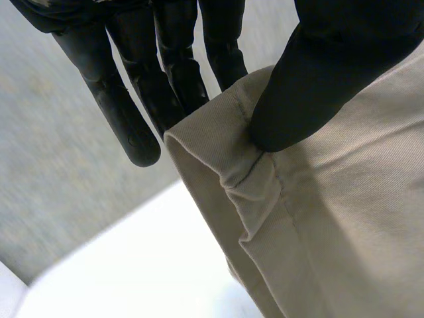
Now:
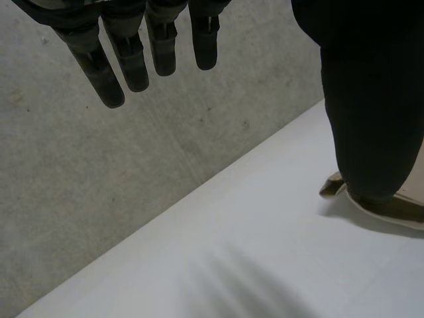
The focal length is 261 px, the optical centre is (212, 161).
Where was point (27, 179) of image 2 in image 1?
[48, 159]
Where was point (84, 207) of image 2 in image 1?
[98, 184]
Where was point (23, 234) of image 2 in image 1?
[46, 206]
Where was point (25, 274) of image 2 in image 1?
[49, 239]
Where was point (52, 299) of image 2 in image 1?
[74, 260]
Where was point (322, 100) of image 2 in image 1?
hidden
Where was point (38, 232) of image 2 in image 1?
[59, 204]
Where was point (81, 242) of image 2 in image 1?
[95, 214]
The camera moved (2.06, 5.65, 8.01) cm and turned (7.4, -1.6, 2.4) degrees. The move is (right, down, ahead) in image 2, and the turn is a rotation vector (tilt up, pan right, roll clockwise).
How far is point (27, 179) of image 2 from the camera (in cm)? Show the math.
In image 1: (48, 159)
Lens distortion: small
With the camera's turn undone = (48, 159) rotated by (-7.4, 1.6, -2.4) degrees = (57, 199)
Shift in x = 57 − 27 = 30 px
Pixels from centre = 57 − 212 = -155 px
Depth = (focal length × move right − pixels from centre × move ahead) ÷ shift = (261 × 2.06 − (-155) × 8.01) ÷ 30 = (537.66 − (-1241.55)) ÷ 30 = 1779.21 ÷ 30 = 59.3 cm
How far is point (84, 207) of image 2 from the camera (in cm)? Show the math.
In image 1: (98, 184)
Lens distortion: small
With the camera's turn undone = (98, 184) rotated by (-7.4, 1.6, -2.4) degrees = (106, 223)
Shift in x = 106 − 84 = 22 px
Pixels from centre = 106 − 212 = -106 px
Depth = (focal length × move right − pixels from centre × move ahead) ÷ shift = (261 × 2.06 − (-106) × 8.01) ÷ 22 = (537.66 − (-849.06)) ÷ 22 = 1386.72 ÷ 22 = 63.0 cm
